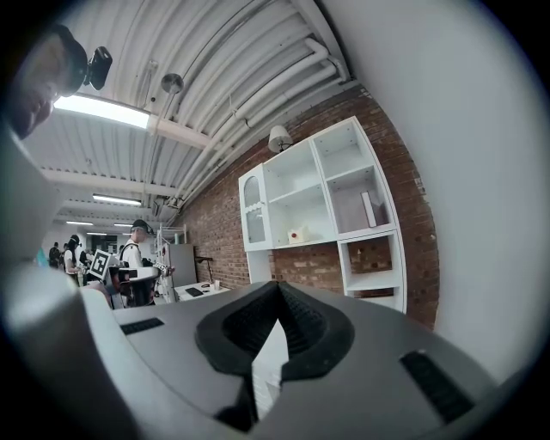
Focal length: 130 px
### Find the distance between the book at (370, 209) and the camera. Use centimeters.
51.3

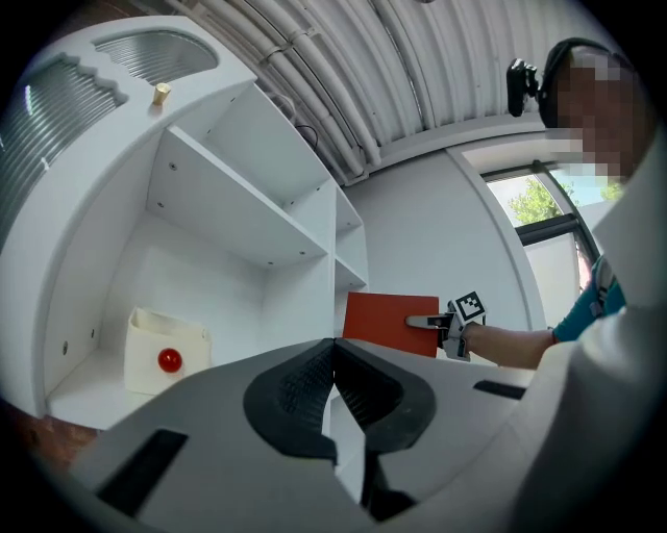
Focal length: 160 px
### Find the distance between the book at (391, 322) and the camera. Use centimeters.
37.7

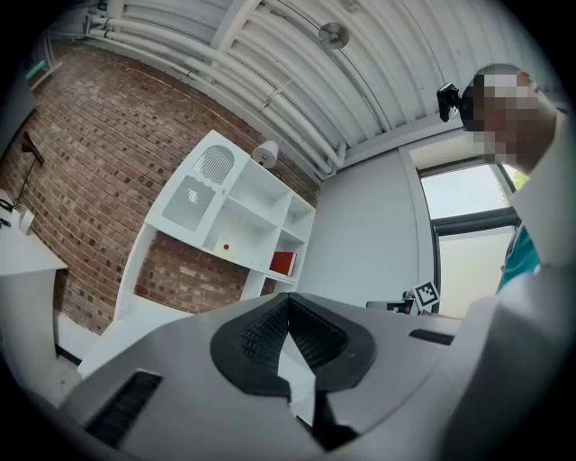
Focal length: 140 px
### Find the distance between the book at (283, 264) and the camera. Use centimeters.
99.7

